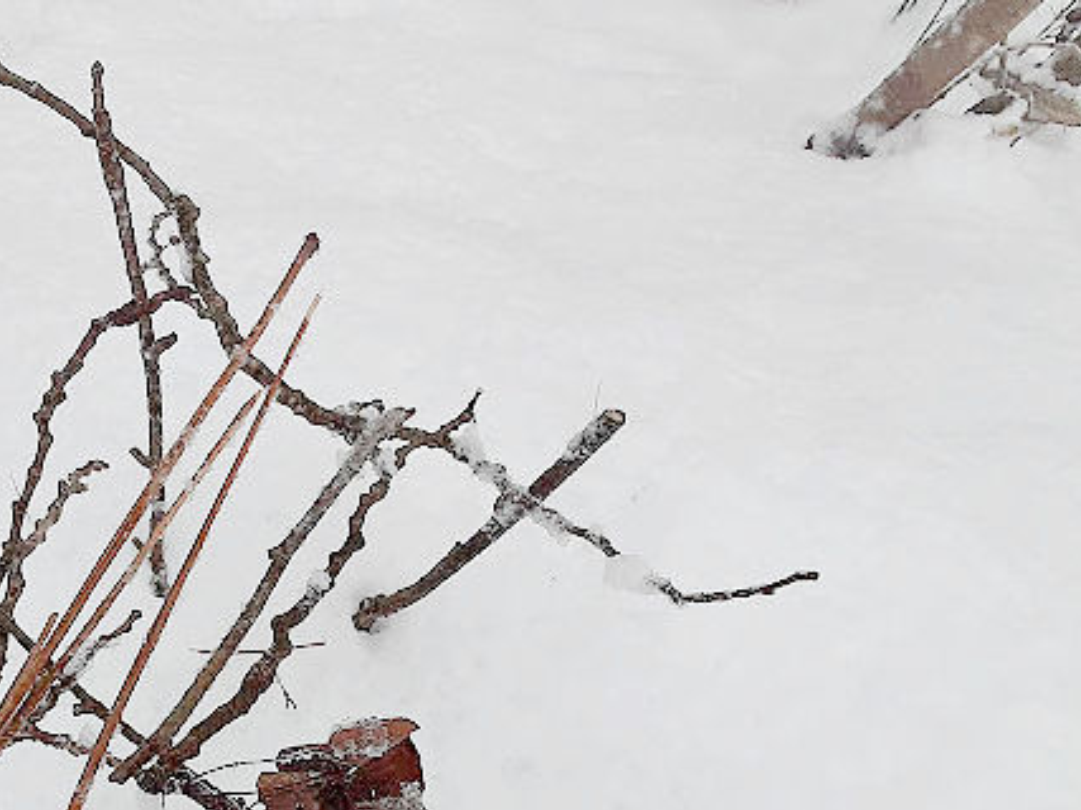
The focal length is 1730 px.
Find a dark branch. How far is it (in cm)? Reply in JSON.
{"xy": [137, 287], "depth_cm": 105.0}
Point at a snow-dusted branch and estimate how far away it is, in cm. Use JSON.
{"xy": [494, 522], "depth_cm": 108.5}
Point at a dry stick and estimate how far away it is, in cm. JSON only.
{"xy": [262, 368], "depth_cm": 105.2}
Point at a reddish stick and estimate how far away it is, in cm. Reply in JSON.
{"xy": [46, 649], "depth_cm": 84.4}
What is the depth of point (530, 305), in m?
1.452
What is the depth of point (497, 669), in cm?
124.2
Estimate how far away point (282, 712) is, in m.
1.216
